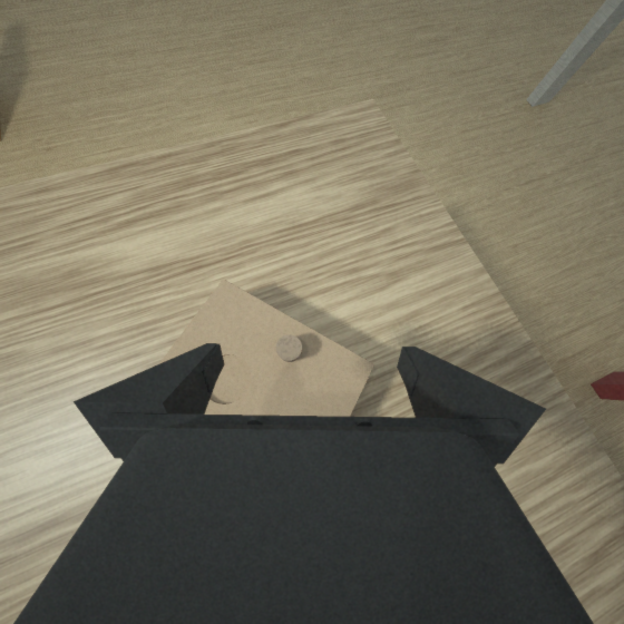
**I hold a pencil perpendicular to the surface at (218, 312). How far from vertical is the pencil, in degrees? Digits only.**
0

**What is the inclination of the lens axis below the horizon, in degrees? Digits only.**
73

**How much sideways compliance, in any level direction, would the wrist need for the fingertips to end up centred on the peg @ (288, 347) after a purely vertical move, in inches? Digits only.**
1

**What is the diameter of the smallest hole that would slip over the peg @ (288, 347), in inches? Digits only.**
1

